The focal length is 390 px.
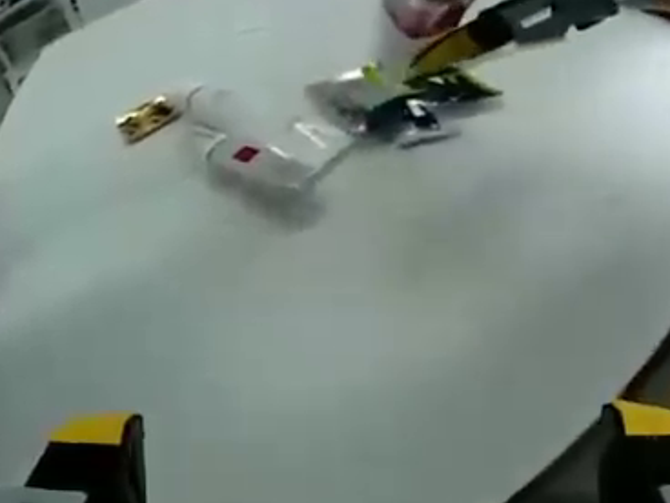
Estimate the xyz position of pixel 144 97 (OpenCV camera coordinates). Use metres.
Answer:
(-0.229, -0.177, 0.390)

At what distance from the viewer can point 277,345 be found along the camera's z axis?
20.2 cm

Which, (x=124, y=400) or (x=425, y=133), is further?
(x=425, y=133)

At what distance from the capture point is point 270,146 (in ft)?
0.85

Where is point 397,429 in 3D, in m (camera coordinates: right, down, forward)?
(0.028, 0.085, 0.169)

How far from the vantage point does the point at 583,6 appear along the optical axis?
14.4cm

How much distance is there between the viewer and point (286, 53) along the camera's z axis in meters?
0.41

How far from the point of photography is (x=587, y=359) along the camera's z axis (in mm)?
173

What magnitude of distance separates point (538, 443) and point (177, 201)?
283mm

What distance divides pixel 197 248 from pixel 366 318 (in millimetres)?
122

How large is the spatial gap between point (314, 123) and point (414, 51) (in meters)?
0.13

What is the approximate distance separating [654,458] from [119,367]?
251 mm

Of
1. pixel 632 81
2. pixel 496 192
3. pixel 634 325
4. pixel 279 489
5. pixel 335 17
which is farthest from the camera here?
pixel 335 17

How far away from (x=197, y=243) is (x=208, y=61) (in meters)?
0.30

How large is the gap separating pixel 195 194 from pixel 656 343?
334mm

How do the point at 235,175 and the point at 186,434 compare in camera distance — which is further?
the point at 235,175

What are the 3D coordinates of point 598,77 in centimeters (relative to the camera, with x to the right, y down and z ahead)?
(31.4, -21.0, 35.1)

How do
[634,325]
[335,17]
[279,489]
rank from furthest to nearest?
[335,17], [634,325], [279,489]

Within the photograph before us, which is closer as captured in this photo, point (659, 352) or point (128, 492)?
point (128, 492)

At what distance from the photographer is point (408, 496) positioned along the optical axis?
14.9 centimetres

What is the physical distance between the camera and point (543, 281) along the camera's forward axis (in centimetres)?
20.6

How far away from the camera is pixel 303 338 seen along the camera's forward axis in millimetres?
203

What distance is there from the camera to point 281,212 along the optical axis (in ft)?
0.85
